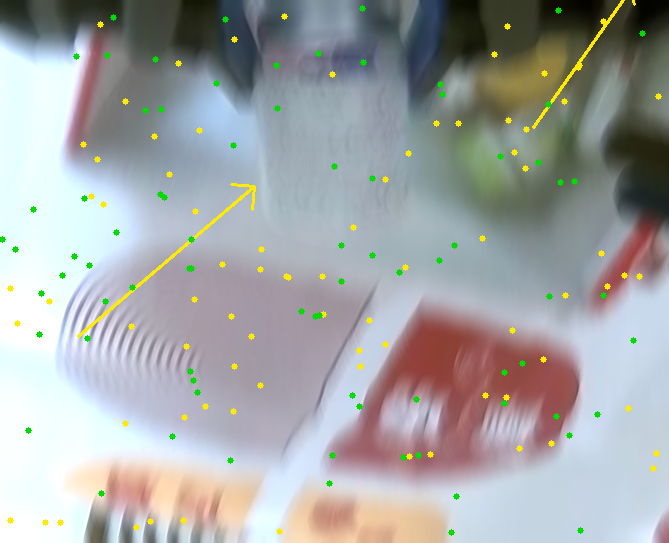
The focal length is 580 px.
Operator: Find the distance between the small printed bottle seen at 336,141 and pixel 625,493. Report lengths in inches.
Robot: 29.1 in
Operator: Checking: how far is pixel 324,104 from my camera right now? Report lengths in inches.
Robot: 4.8 in
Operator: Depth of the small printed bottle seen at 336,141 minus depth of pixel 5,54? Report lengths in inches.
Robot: -6.3 in
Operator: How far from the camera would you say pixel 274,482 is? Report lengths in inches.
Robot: 22.1 in
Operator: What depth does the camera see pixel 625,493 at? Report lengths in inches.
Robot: 26.0 in
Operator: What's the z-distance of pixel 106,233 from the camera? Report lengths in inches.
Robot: 14.5 in
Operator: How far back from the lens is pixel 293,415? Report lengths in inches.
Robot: 19.4 in
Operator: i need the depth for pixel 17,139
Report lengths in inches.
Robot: 12.6 in
